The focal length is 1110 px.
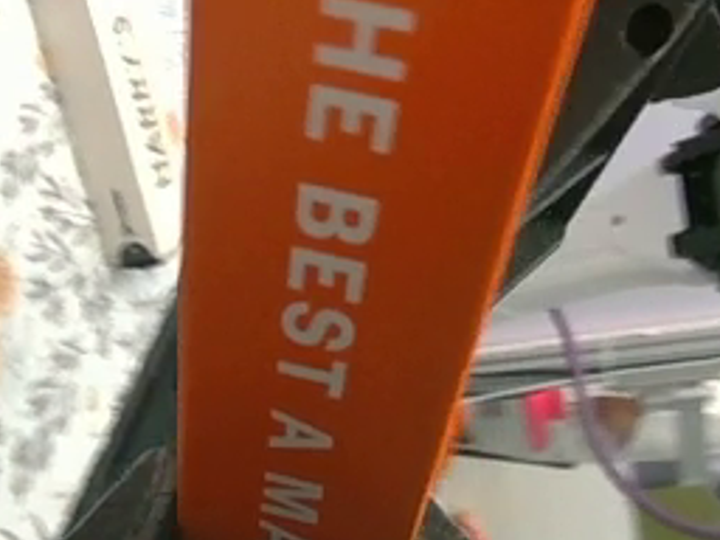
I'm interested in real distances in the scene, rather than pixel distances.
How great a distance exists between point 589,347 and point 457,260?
962mm

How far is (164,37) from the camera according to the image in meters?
0.75

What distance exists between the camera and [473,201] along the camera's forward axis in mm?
79

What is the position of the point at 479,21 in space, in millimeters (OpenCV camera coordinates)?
(7, -15, 70)

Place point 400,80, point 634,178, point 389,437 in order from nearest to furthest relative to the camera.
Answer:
point 400,80 → point 389,437 → point 634,178

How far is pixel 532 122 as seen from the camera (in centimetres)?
7.4

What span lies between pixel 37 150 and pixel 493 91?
52.3 centimetres

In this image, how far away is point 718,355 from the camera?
3.332 feet

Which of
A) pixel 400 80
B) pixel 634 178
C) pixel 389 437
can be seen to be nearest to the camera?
pixel 400 80

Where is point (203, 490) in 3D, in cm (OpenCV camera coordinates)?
(-1.6, 2.2, 10.8)

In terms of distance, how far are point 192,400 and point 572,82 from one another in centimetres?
13.1

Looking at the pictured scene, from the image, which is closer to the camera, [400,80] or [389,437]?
[400,80]

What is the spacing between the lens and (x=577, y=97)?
0.688 feet

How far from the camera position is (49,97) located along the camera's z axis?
0.58 meters

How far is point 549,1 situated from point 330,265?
2.6cm

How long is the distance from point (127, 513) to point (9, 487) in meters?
0.40

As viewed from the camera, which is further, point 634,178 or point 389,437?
point 634,178

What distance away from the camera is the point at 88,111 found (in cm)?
59.4

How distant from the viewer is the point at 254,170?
79 millimetres

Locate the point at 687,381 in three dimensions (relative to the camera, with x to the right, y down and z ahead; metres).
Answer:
(0.305, 0.105, 1.046)

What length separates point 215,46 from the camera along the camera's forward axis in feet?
0.24

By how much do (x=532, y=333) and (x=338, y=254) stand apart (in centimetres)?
94.7
